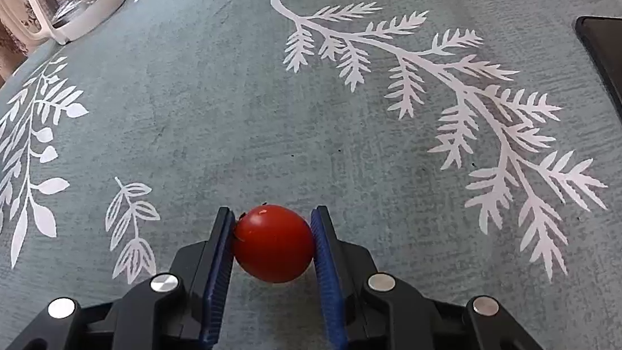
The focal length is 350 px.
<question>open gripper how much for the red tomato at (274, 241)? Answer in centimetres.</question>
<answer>Around 2.8cm.</answer>
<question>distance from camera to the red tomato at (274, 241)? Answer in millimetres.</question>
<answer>Around 107mm.</answer>
